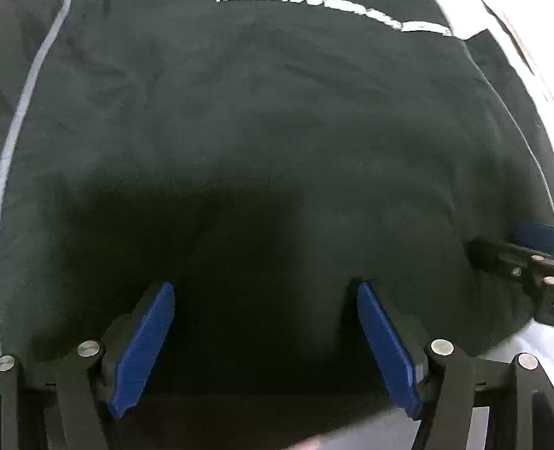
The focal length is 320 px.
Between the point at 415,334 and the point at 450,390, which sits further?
the point at 415,334

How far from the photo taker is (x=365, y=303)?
0.11 metres

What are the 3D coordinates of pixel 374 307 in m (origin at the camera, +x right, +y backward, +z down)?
(0.034, -0.104, 0.029)

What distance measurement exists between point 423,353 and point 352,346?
2.42 inches

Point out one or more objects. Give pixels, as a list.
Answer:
- large black garment [223, 116]

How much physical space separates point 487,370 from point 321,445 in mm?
99

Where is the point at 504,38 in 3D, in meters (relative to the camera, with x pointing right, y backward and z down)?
(0.458, -0.419, -0.354)

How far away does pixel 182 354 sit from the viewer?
0.391ft

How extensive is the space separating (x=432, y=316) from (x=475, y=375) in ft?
0.29

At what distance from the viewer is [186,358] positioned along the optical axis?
11.9 cm

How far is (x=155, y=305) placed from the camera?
0.10 meters

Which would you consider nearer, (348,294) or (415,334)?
(415,334)

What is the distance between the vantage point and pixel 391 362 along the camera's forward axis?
0.08m

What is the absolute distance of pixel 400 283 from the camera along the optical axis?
0.471ft

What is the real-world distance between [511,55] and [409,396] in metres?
0.64

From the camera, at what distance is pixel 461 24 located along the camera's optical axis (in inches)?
14.64

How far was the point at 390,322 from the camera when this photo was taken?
0.302 feet
